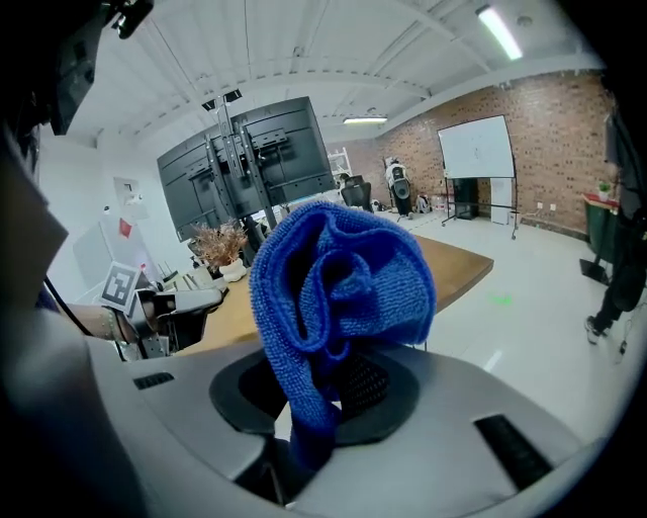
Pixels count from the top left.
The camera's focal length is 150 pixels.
Between pixel (430, 223) and the bunched blue cloth @ (343, 278), the distance is 335.9 cm.
Of the bunched blue cloth @ (343, 278) and pixel (462, 229), the one sitting further away is pixel (462, 229).
Judging by eye, pixel (408, 137) is 274.9 cm from the camera.
The distance between the lens and pixel (353, 255) is 7.0 cm.
The vector from pixel (408, 137) to pixel (397, 244) has a length of 439.6 cm.
